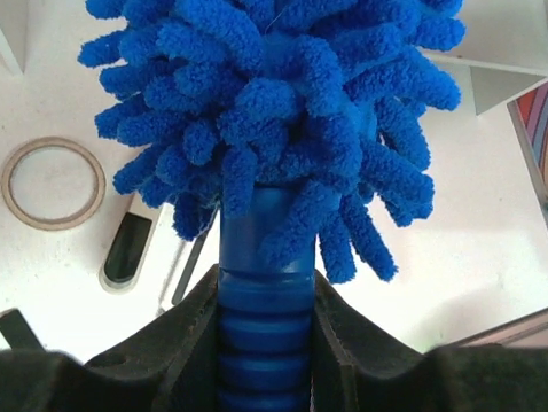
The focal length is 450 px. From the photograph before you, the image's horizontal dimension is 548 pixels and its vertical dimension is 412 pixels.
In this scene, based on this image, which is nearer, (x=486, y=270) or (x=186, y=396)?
(x=186, y=396)

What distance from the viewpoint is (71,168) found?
1.462 ft

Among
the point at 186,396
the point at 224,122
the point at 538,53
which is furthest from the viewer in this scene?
the point at 538,53

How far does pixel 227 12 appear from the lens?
3.54 inches

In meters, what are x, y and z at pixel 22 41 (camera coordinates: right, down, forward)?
(-0.252, -0.164, 0.449)

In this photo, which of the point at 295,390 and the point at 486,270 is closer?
the point at 295,390

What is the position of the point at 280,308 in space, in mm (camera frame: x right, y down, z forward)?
(1, 24, 103)

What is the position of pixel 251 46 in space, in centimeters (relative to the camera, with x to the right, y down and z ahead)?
(-0.5, -3.2, 9.2)

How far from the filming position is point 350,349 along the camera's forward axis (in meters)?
0.081

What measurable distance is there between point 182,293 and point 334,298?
0.354 m

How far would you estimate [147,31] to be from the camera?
3.94 inches

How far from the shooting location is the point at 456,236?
56.8 cm

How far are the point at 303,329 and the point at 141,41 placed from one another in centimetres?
7.5

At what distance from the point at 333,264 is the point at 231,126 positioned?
0.042m

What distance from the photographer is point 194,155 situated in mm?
97

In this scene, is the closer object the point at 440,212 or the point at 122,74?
the point at 122,74

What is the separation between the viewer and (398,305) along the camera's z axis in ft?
1.719

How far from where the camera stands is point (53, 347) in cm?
40.9

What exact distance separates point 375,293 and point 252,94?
1.516 feet

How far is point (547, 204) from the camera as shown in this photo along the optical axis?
2.064 feet

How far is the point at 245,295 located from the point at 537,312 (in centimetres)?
60.6

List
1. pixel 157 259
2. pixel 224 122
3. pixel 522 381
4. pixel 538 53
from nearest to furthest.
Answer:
1. pixel 522 381
2. pixel 224 122
3. pixel 157 259
4. pixel 538 53

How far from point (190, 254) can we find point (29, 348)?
0.169 m
